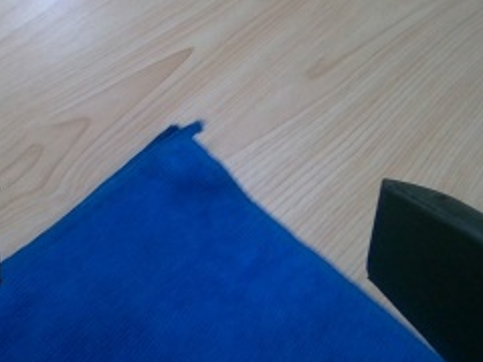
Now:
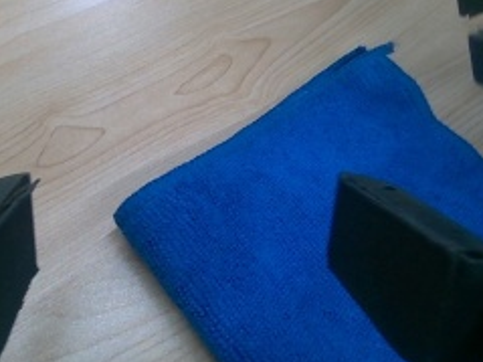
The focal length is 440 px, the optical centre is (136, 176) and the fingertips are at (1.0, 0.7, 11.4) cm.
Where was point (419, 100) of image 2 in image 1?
[228, 183]
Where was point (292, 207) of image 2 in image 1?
[71, 332]
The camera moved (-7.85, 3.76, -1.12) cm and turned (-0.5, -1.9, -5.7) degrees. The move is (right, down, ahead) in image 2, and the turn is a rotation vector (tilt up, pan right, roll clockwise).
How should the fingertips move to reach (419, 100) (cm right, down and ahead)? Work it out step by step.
Same point in image 1: (228, 183)
Lens distortion: small
Without the rotation = (228, 183) rotated by (0.5, 1.9, 5.7) degrees = (242, 189)
Parallax in x = 242 - 419 = -177 px
Pixels from centre = 242 - 136 = 106 px
Depth = (focal length * move right - pixels from centre * move ahead) / parallax = (440 * (-7.85) - 106 * (-1.12)) / (-177) = (-3454 - (-118.72)) / (-177) = -3335.28 / (-177) = 18.8 cm
Right of the camera = (x - centre x) * depth / focal length = (419 - 136) * 18.8 / 440 = 12.1 cm
Down from the camera = (y - centre y) * depth / focal length = (100 - 176) * 18.8 / 440 = -3.2 cm
Offset = (right, down, depth) - fingertips = (12.1, -3.2, 18.8) - (1.0, 0.7, 11.4) = (11.1, -3.9, 7.4) cm
Between the fingers? no
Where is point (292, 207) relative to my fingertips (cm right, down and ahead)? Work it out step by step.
Same point in image 1: (71, 332)
Lens distortion: small
Without the rotation = (71, 332) rotated by (0.5, 1.9, 5.7) degrees = (71, 321)
Parallax in x = 71 - 292 = -221 px
Pixels from centre = 71 - 136 = -65 px
Depth = (focal length * move right - pixels from centre * move ahead) / parallax = (440 * (-7.85) - (-65) * (-1.12)) / (-221) = (-3454 - 72.8) / (-221) = -3526.8 / (-221) = 16.0 cm
Right of the camera = (x - centre x) * depth / focal length = (292 - 136) * 16.0 / 440 = 5.7 cm
Down from the camera = (y - centre y) * depth / focal length = (207 - 176) * 16.0 / 440 = 1.1 cm
Offset = (right, down, depth) - fingertips = (5.7, 1.1, 16.0) - (1.0, 0.7, 11.4) = (4.7, 0.4, 4.6) cm
Between the fingers? no
